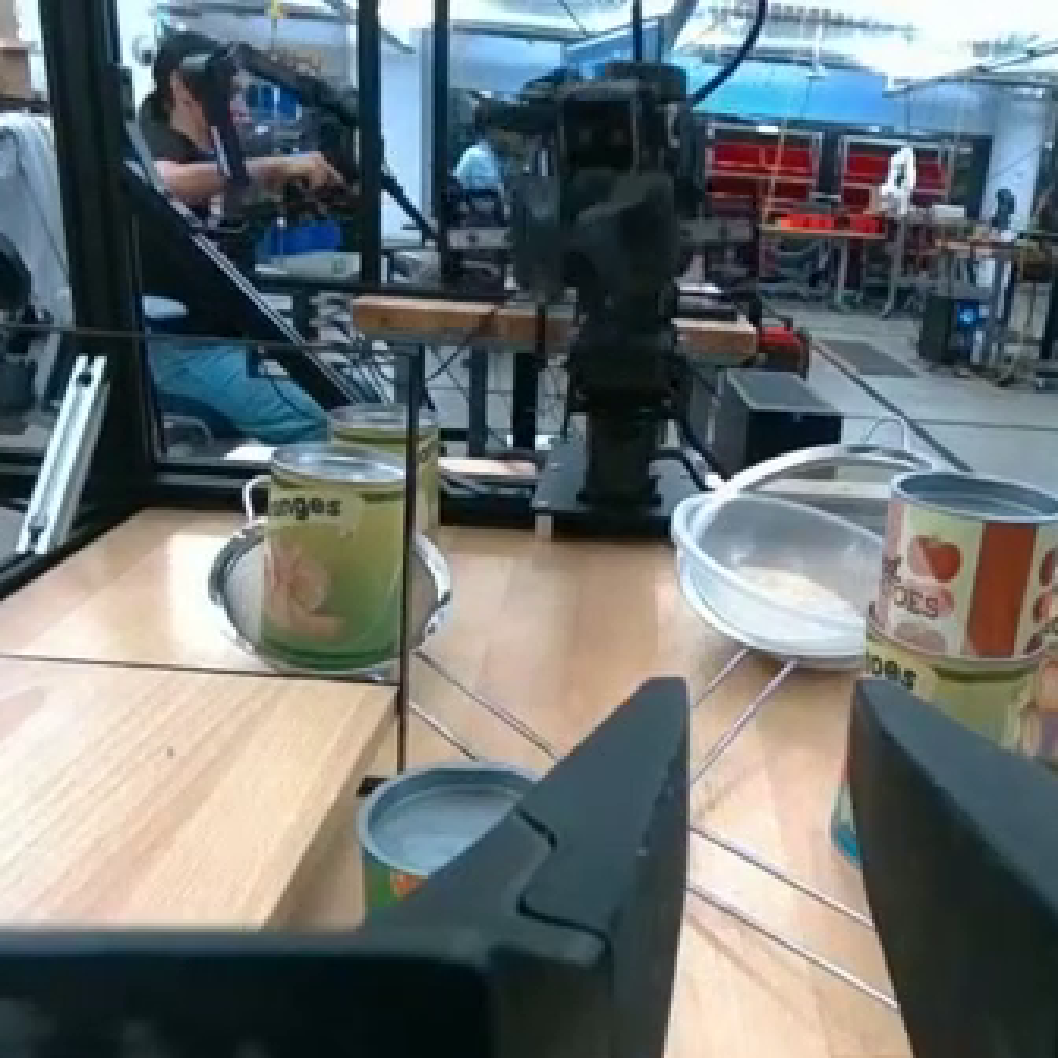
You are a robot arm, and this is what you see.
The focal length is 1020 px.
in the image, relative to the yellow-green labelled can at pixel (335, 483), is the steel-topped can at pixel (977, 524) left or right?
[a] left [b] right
b
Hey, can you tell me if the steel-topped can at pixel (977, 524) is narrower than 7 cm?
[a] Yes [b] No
a
